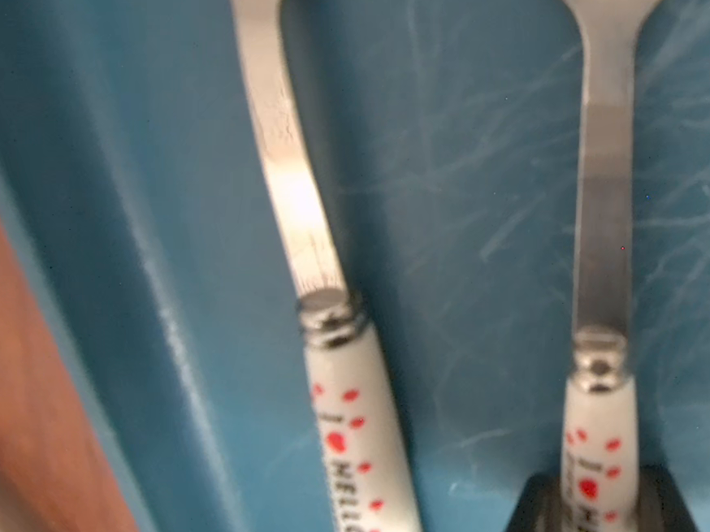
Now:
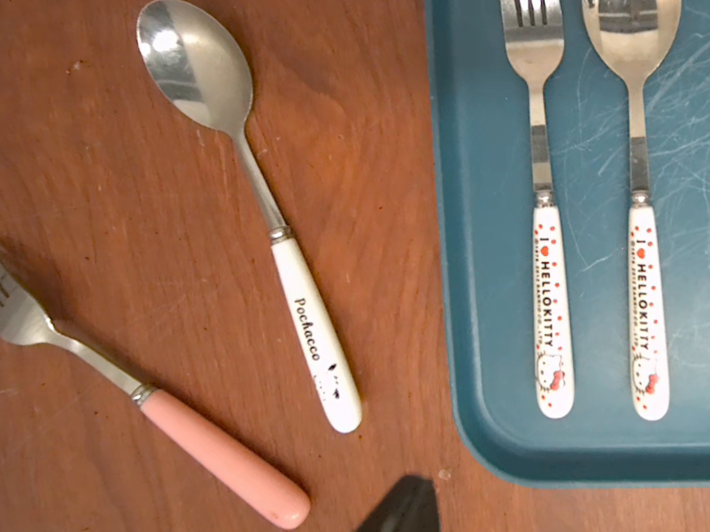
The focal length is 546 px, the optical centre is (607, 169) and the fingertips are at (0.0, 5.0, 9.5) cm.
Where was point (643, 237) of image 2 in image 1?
[597, 456]
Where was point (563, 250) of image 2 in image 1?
[395, 417]
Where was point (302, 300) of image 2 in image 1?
out of view
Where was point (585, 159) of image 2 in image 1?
[443, 215]
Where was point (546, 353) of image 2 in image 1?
out of view
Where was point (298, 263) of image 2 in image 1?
out of view
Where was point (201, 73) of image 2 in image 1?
out of view
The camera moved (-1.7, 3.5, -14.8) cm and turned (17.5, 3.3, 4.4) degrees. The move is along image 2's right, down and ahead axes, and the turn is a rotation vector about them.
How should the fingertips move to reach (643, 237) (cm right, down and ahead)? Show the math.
In image 1: (597, 456)
Lens distortion: small
Without the rotation = (597, 456) rotated by (-17.5, -3.3, -4.4) degrees = (594, 721)
Disparity in y = 721 − 237 = 484 px
Pixels from centre = 721 − 169 = 552 px
Depth = (focal length × move down − pixels from centre × move ahead) ÷ disparity = (546 × 3.5 − 552 × (-14.8)) ÷ 484 = (1911 − (-8169.6)) ÷ 484 = 10080.6 ÷ 484 = 20.8 cm
Right of the camera ≈ 1.4 cm
Down from the camera ≈ 2.4 cm
From the fingertips = (right, down, depth) − fingertips = (1.4, 2.4, 20.8) − (0.0, 5.0, 9.5) = (1.4, -2.6, 11.3) cm
Between the fingers? no
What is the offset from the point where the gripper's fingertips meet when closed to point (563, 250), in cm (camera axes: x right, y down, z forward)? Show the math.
In image 1: (395, 417)
Lens distortion: small
Without the rotation = (395, 417) rotated by (-17.5, -3.3, -4.4) degrees = (335, 694)
Disparity in y = 694 − 250 = 444 px
Pixels from centre = 694 − 169 = 525 px
Depth = (focal length × move down − pixels from centre × move ahead) ÷ disparity = (546 × 3.5 − 525 × (-14.8)) ÷ 444 = (1911 − (-7770)) ÷ 444 = 9681 ÷ 444 = 21.8 cm
Right of the camera ≈ -1.8 cm
Down from the camera ≈ 3.0 cm
From the fingertips = (right, down, depth) − fingertips = (-1.8, 3.0, 21.8) − (0.0, 5.0, 9.5) = (-1.8, -2.0, 12.3) cm
Between the fingers? no
